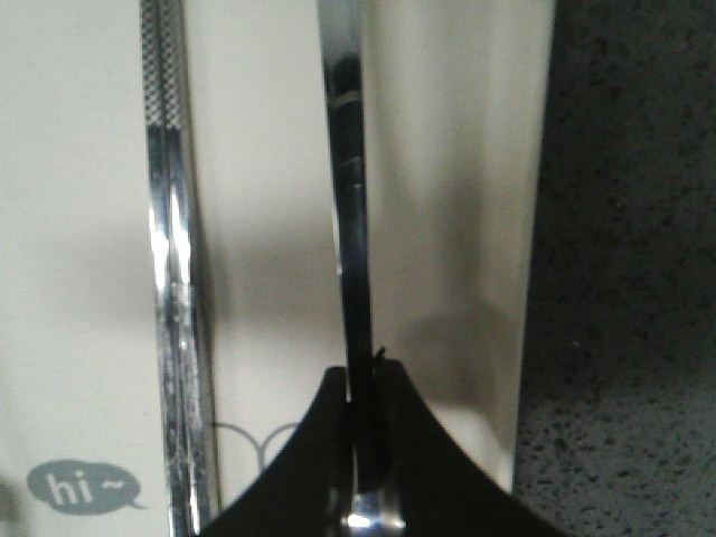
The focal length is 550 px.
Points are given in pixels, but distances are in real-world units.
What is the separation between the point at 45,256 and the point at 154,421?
0.163 feet

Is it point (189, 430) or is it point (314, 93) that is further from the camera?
point (189, 430)

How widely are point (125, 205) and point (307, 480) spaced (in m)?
0.083

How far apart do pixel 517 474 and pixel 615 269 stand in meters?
0.060

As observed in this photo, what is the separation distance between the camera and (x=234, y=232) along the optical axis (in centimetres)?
12.9

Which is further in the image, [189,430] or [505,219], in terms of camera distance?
[189,430]

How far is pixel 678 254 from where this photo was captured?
0.412 ft

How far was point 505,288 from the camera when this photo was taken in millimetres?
128

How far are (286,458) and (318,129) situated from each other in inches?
2.75

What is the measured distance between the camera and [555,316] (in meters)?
0.131

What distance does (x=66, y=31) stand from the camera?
0.117 meters

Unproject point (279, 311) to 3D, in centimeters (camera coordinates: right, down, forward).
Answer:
(-1.8, 1.4, 13.4)

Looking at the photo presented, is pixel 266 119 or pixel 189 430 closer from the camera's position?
pixel 266 119

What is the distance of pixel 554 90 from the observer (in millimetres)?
116

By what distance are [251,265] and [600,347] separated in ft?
0.281

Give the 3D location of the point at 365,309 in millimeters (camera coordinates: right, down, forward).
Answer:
(2, 11, 108)

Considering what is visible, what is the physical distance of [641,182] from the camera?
0.121 meters

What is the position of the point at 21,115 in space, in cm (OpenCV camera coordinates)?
(-7.4, -3.1, 12.3)

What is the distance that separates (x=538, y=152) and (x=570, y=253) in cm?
2.5

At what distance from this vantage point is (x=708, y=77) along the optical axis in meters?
0.114

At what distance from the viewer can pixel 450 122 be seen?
11.7 cm
